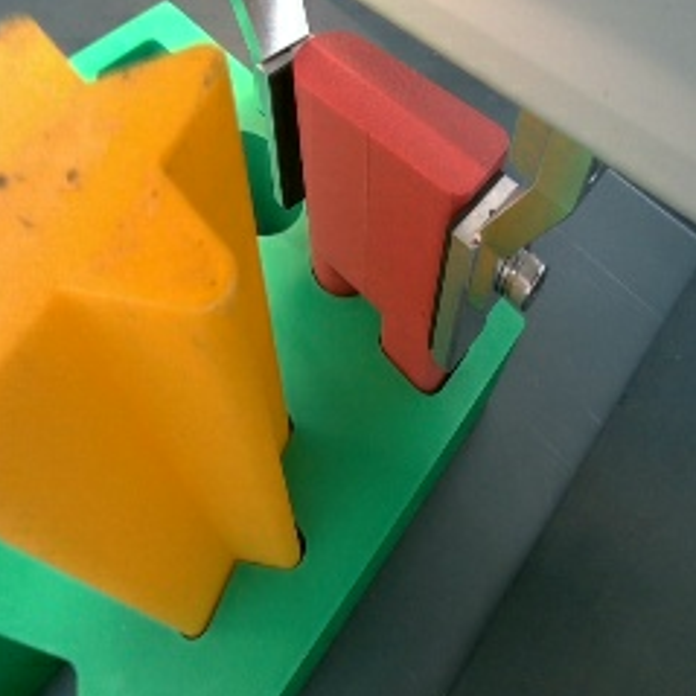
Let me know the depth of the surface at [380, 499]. Its depth is about 14cm.
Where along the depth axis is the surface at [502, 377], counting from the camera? It's roughly 22cm from the lens.
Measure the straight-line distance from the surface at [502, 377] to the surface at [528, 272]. Estimated: 12cm.
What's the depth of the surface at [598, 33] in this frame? 6cm or so.
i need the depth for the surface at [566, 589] It's roughly 16cm from the lens.
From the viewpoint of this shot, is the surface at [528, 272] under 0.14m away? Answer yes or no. yes
